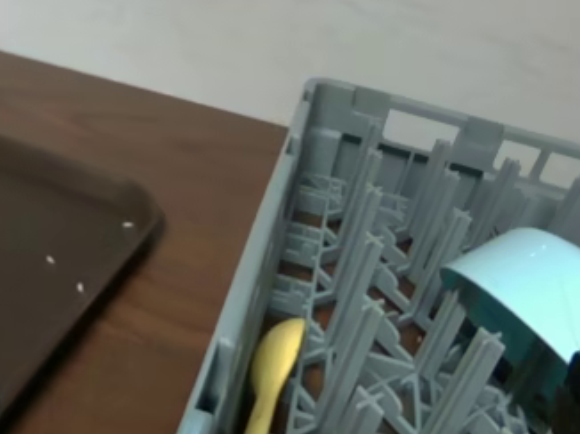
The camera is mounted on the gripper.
The white cup at pixel [541, 276] sits on which side of the fingers, left or right?
Answer:
right
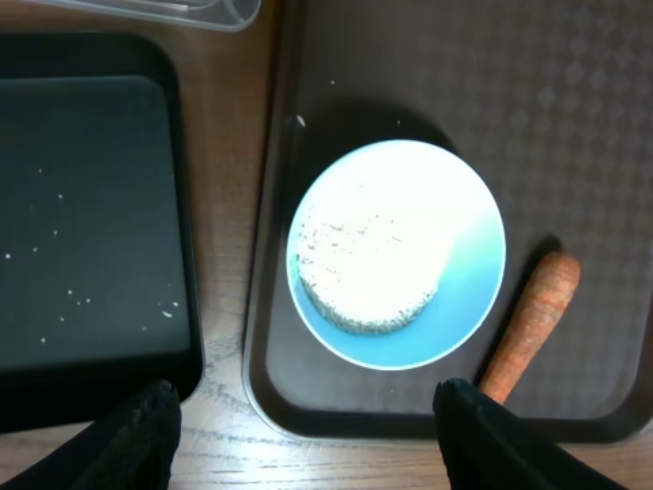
The small light-blue cup at pixel [404, 349] sits on which side of the fingers, left or right?
Answer:
right
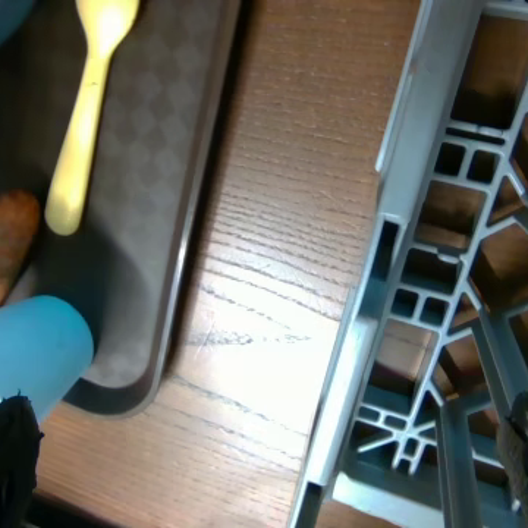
The small light-blue cup at pixel [5, 354] sits on which side of the fingers, left or right?
Answer:
left
